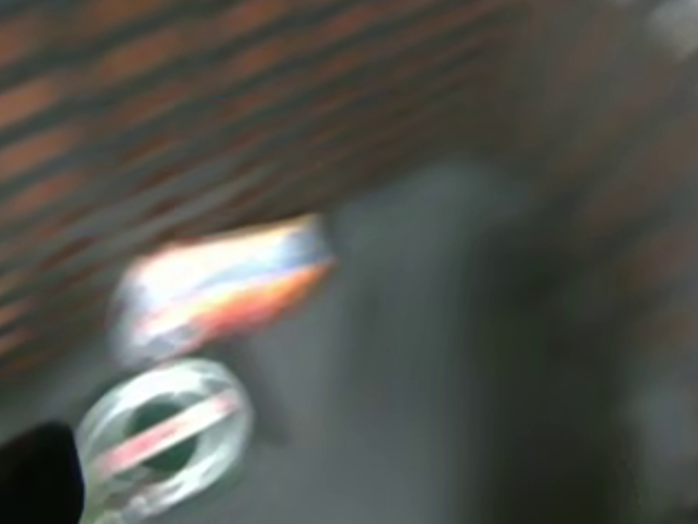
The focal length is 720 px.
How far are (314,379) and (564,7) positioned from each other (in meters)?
0.214

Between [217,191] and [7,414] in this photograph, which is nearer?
[217,191]

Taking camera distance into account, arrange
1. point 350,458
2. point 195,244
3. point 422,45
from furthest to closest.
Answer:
1. point 350,458
2. point 195,244
3. point 422,45

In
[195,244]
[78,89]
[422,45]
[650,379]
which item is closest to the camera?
[78,89]

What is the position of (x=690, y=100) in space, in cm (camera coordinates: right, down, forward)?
(15.1, -7.1, 30.5)

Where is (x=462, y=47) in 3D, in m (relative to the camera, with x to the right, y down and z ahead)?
(0.050, -0.093, 0.305)

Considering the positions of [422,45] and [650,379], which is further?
[650,379]

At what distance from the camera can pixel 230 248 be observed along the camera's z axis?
32.9cm

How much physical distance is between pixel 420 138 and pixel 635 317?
0.159 metres

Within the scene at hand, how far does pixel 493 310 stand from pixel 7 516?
33.6 centimetres

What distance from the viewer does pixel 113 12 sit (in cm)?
17.6

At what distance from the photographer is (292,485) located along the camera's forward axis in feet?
1.136

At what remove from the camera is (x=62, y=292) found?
286 millimetres

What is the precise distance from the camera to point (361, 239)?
39.6 centimetres

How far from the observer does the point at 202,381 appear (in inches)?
13.42

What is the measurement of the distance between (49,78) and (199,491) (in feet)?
0.704

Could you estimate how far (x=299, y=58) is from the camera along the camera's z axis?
23.9 cm

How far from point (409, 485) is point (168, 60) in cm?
24.0

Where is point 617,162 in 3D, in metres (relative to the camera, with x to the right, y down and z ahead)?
(0.138, -0.051, 0.357)

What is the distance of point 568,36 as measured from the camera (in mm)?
326

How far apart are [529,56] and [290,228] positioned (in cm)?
14.5

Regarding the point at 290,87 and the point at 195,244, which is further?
the point at 195,244

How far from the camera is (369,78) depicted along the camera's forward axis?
0.281 m
